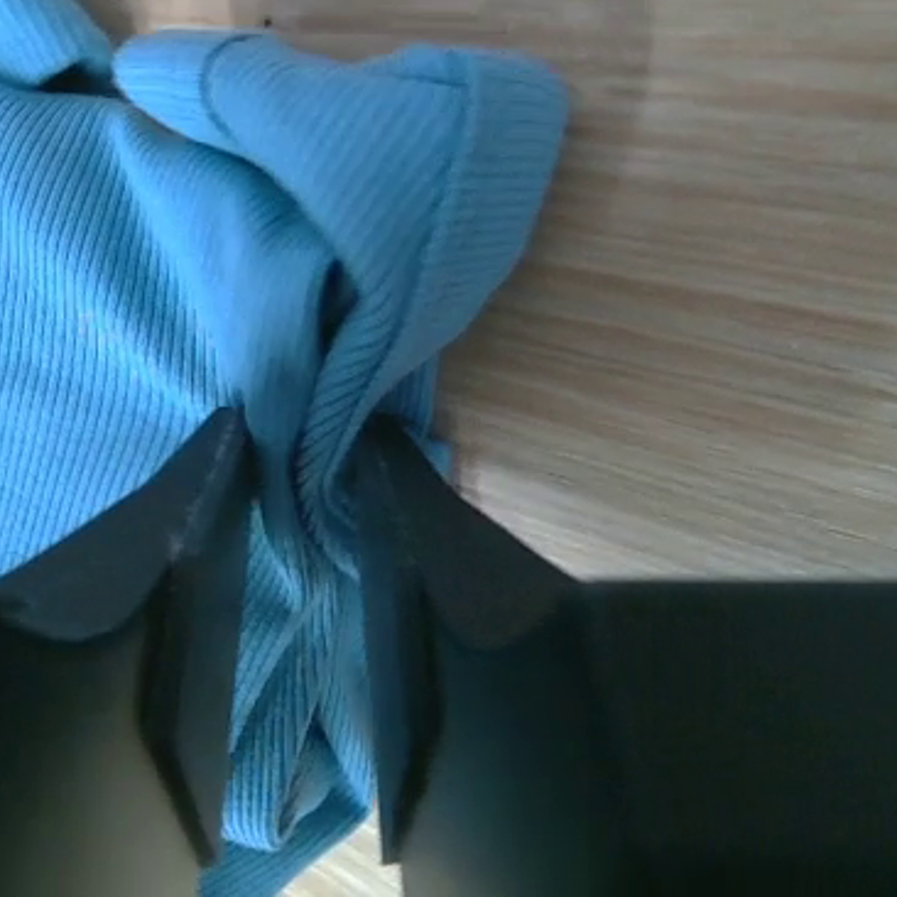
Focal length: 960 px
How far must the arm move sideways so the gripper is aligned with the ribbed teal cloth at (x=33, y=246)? 0.040 meters left
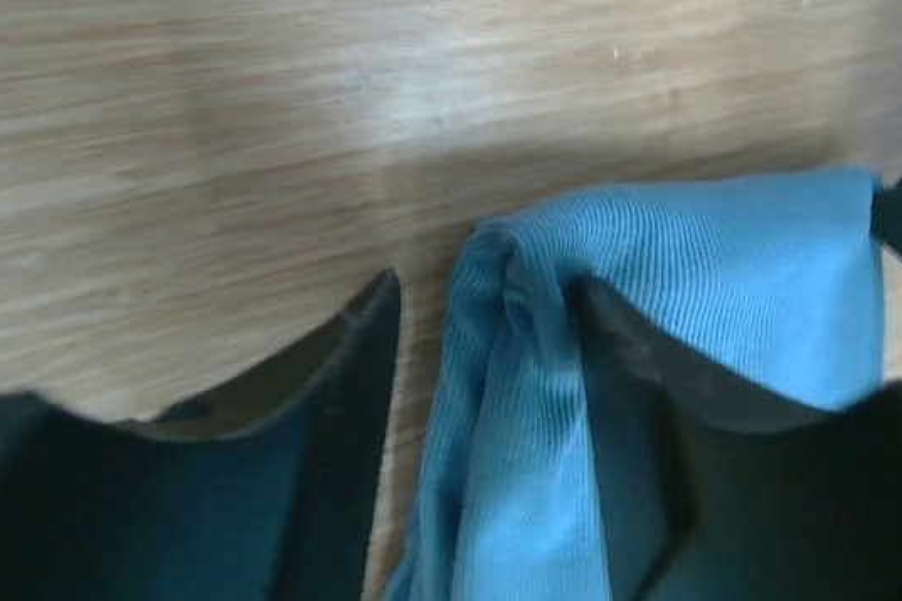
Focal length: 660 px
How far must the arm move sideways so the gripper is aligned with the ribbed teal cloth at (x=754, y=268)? 0.064 meters right
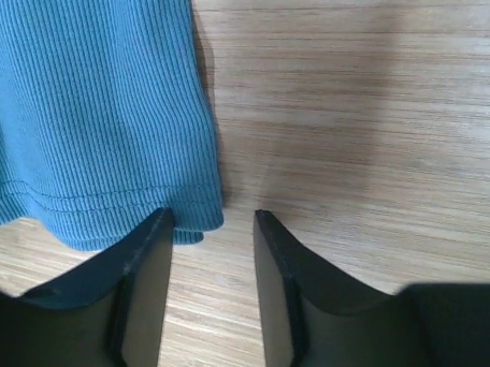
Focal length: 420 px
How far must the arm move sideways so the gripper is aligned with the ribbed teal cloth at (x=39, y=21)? 0.056 meters left
